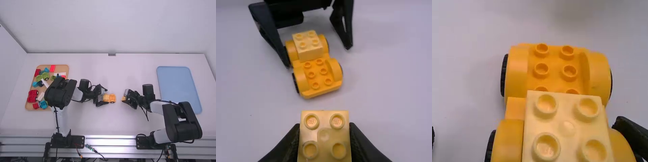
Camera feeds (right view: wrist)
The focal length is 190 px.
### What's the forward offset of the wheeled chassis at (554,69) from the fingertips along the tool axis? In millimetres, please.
Around 27 mm to go.

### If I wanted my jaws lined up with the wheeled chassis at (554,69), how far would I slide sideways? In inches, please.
From here, 0.8 in right.

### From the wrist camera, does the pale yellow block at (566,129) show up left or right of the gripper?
Right, no doubt.

